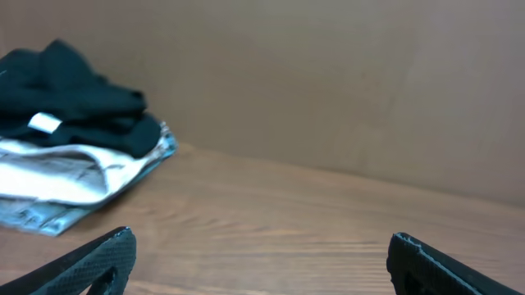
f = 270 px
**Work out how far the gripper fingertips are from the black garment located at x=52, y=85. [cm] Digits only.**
40

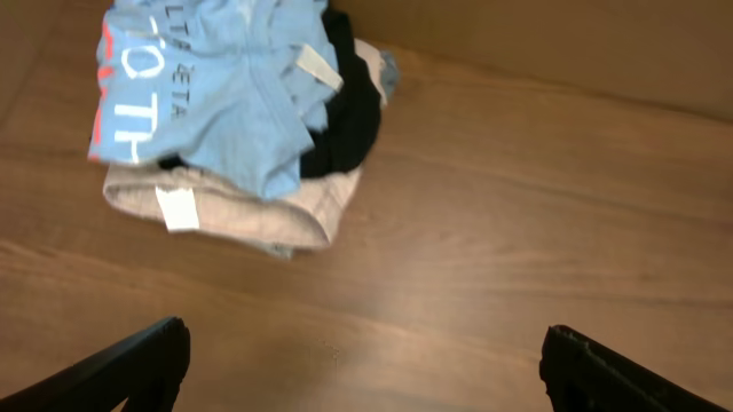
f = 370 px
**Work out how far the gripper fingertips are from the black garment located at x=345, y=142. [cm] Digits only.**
30

